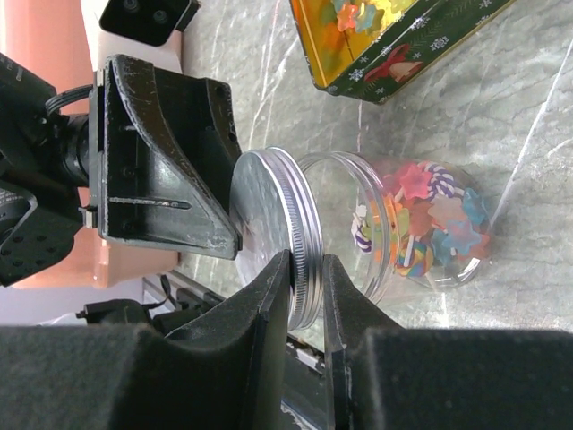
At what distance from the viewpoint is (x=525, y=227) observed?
0.199m

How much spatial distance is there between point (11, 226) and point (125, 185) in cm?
12.9

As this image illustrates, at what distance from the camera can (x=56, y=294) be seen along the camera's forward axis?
702mm

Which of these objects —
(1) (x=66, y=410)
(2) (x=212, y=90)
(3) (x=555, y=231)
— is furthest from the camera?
(2) (x=212, y=90)

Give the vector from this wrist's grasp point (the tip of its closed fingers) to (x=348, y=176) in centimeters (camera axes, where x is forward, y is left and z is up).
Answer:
(3.0, -2.1, 3.6)

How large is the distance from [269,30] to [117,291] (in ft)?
1.883

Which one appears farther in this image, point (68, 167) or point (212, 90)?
point (68, 167)

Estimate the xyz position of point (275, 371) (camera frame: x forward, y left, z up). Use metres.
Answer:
(0.099, 0.003, -0.040)

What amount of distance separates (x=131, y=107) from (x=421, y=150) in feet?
0.582

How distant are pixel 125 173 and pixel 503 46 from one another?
0.223m

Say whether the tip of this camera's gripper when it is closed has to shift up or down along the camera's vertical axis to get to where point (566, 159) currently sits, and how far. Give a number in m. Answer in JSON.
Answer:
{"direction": "up", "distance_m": 0.046}

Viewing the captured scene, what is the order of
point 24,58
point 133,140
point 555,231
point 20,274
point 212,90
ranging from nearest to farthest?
point 555,231 → point 133,140 → point 212,90 → point 20,274 → point 24,58

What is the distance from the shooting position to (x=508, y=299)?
20.8 cm

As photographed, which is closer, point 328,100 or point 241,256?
point 241,256

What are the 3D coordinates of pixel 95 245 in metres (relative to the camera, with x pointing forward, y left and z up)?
(0.546, 0.255, -0.041)

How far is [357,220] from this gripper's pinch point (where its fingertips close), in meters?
0.036

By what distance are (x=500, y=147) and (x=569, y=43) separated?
0.059 metres

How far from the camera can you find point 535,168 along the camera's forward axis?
0.194 metres

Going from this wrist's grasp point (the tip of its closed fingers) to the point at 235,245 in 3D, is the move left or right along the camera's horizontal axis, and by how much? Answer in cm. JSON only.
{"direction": "left", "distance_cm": 3.2}

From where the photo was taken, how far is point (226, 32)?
485mm

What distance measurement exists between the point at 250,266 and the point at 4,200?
0.222 metres

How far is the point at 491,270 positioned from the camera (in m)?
0.215

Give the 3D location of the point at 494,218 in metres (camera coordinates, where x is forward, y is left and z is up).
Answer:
(0.213, -0.120, -0.002)

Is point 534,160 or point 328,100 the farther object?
point 328,100

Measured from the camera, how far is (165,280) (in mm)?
592

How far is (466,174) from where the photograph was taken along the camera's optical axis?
0.740 feet

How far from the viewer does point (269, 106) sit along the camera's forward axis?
0.406m
